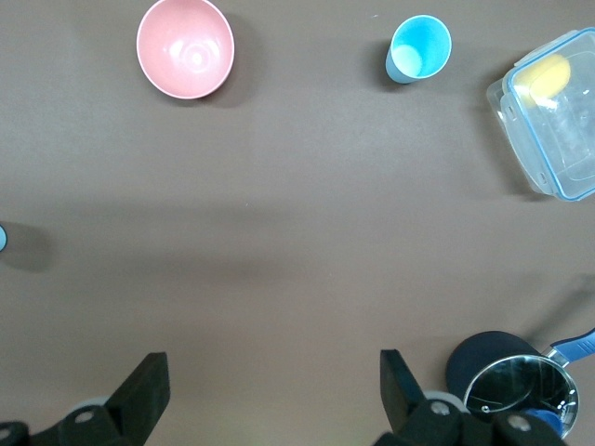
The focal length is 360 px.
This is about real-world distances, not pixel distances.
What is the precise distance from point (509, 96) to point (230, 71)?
396 millimetres

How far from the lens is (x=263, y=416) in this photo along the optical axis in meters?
0.642

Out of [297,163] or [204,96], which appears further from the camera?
[297,163]

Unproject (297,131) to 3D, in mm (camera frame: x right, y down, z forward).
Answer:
(-4, -144, 556)

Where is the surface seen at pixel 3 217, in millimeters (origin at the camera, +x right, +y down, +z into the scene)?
(-493, -11, 592)

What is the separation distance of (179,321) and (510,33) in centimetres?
68.8

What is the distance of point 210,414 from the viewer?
25.36 inches

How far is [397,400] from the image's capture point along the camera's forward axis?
123 mm

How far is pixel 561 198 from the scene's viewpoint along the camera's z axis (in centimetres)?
49.4

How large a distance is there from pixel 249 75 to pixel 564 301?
62.7cm

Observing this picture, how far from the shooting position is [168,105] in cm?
55.5

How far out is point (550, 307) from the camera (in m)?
0.593

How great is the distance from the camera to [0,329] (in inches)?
24.68

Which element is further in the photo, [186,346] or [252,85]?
[186,346]

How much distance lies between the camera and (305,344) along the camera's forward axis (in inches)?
24.22

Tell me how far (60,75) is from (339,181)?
463 mm

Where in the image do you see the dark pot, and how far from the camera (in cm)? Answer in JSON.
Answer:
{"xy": [515, 390], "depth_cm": 57.1}
